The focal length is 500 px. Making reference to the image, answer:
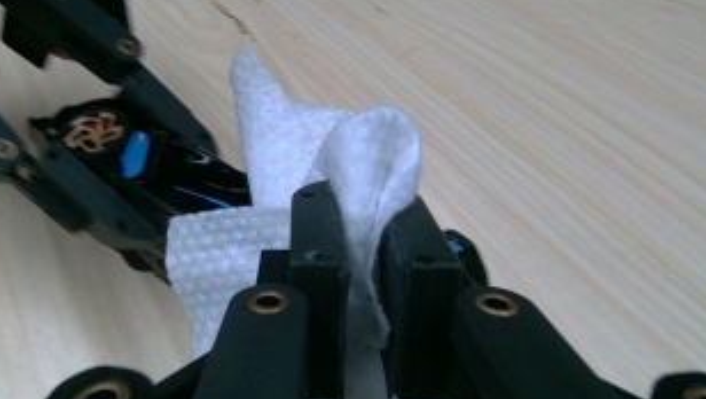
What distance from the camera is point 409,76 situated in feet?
0.883

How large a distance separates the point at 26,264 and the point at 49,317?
28 mm

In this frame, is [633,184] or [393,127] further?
[633,184]

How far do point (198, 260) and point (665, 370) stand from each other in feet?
0.517

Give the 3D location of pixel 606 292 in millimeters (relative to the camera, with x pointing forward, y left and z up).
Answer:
(192, -92, -34)

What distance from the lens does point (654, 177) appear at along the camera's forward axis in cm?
23.0

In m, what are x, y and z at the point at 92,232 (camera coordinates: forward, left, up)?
(0.140, 0.077, -0.010)

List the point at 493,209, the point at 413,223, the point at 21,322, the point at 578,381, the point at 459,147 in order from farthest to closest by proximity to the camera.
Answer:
1. the point at 459,147
2. the point at 493,209
3. the point at 21,322
4. the point at 413,223
5. the point at 578,381

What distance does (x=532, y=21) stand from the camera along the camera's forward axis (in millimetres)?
308

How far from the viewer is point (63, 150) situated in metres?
0.133

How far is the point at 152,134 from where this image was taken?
0.481 ft

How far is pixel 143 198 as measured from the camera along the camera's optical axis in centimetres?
14.0

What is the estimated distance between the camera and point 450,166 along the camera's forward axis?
229 millimetres

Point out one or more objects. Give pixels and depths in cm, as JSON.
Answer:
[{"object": "white tissue", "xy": [367, 157], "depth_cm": 9.8}]

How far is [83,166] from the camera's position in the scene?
13.5cm

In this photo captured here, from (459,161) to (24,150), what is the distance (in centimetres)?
17.2

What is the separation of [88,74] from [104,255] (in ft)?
0.414

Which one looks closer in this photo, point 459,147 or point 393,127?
point 393,127
